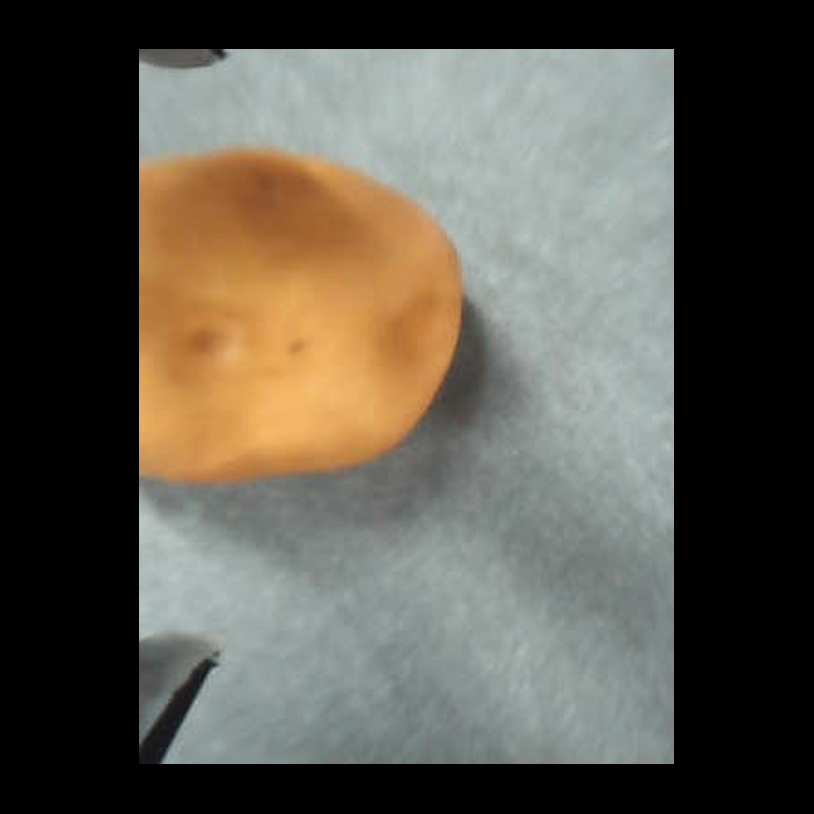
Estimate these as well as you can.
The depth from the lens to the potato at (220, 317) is 13.3 cm.
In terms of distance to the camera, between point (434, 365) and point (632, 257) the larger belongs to point (632, 257).
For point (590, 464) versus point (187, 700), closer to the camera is point (187, 700).
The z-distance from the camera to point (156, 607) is 18.9 cm.
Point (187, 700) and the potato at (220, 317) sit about 5.8 cm from each other.
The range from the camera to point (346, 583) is 18.4 cm.
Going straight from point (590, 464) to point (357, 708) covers 7.3 cm.
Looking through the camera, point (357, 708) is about 18.2 cm away.
